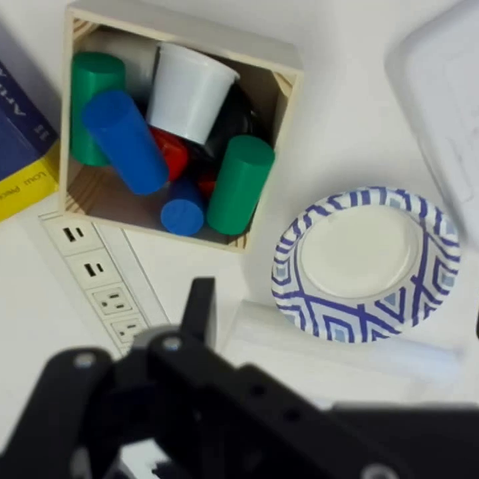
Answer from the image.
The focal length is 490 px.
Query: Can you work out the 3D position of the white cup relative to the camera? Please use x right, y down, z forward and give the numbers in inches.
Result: (-1.3, -3.2, 10.6)
